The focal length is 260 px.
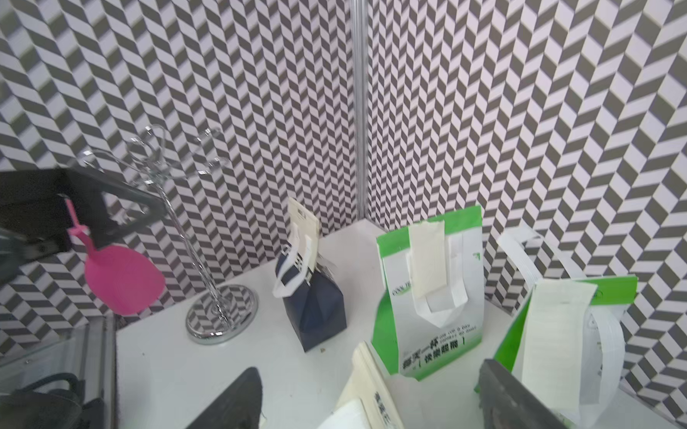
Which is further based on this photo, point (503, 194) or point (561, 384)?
point (503, 194)

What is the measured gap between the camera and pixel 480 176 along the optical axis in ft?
1.72

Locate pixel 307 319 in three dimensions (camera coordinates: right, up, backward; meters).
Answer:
(-0.065, -0.184, -0.474)

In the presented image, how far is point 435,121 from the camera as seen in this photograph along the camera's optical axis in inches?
22.93

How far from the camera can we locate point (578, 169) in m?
0.39

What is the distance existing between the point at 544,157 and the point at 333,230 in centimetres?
62.6

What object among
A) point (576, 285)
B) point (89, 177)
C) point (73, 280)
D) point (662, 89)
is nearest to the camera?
point (89, 177)

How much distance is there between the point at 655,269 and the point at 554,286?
21.8cm

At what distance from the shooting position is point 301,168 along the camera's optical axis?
29.53 inches

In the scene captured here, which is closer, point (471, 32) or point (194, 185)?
point (471, 32)

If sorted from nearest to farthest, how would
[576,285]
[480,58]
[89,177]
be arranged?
[89,177], [576,285], [480,58]

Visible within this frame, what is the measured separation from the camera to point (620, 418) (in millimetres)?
385

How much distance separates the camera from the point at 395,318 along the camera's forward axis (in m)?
0.39

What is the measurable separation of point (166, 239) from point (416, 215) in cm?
62.1

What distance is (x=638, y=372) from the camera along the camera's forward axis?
0.38 meters

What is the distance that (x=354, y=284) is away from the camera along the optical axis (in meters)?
0.66

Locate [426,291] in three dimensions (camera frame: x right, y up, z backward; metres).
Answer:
(0.137, -0.117, -0.409)

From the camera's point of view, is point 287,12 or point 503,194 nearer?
point 503,194

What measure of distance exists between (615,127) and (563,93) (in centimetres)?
8.1

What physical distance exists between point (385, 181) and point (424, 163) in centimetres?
15.9

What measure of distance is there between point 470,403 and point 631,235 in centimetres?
34.6

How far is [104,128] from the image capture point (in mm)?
491

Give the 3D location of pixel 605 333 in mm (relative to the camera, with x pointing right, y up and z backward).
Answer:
(298, -127, -272)
